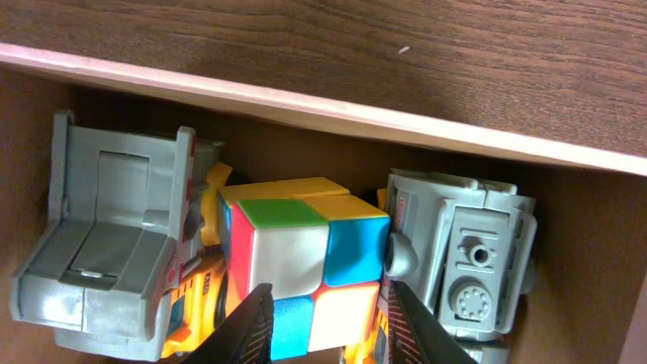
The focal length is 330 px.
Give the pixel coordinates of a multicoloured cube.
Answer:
(304, 257)

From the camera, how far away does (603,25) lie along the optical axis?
6.32 inches

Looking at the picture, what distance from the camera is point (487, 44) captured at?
16.3 centimetres

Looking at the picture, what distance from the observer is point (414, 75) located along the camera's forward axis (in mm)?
166

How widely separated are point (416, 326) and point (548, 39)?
0.547 ft

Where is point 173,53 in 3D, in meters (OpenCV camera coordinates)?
(-0.076, -0.066, 0.169)

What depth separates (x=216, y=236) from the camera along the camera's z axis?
0.15 m

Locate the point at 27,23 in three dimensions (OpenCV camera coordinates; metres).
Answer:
(-0.153, -0.082, 0.171)

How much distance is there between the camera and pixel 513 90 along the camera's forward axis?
16.5 cm

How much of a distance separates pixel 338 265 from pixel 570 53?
157 mm

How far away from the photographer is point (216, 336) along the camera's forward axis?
2.53 inches

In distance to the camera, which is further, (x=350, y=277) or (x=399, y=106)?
(x=399, y=106)

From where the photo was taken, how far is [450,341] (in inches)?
2.47

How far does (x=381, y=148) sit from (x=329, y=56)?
0.05 m

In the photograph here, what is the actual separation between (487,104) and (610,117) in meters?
0.06

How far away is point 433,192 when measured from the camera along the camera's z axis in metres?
0.13

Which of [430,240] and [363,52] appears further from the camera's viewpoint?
[363,52]
